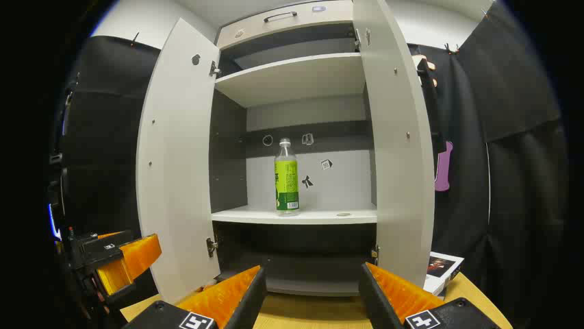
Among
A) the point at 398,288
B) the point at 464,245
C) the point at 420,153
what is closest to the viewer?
the point at 398,288

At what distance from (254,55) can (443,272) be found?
1.02 meters

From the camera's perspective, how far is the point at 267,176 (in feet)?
2.72

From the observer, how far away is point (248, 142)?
0.87 meters

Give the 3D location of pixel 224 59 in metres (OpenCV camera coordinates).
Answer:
(-0.268, -0.479, 0.664)

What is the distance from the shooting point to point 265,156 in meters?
0.84

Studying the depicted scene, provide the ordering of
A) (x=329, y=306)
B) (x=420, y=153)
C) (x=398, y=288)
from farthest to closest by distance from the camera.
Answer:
(x=329, y=306)
(x=420, y=153)
(x=398, y=288)

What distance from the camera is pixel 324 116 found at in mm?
765

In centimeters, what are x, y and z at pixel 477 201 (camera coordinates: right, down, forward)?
(92.3, 15.1, 68.6)

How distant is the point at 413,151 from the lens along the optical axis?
8.03 inches

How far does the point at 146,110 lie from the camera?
372 mm

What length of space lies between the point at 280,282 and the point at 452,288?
0.53 meters

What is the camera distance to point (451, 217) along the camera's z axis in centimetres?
73.1

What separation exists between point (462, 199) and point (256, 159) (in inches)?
38.95

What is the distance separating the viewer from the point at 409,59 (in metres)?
0.18

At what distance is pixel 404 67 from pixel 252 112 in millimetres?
763

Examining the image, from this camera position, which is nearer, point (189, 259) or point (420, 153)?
point (420, 153)

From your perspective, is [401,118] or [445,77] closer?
[401,118]

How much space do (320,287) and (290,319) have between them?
0.436 feet

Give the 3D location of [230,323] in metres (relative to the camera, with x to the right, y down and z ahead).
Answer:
(-0.032, 0.081, 0.064)

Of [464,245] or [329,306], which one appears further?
[464,245]

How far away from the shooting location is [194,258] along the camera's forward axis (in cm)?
49.2
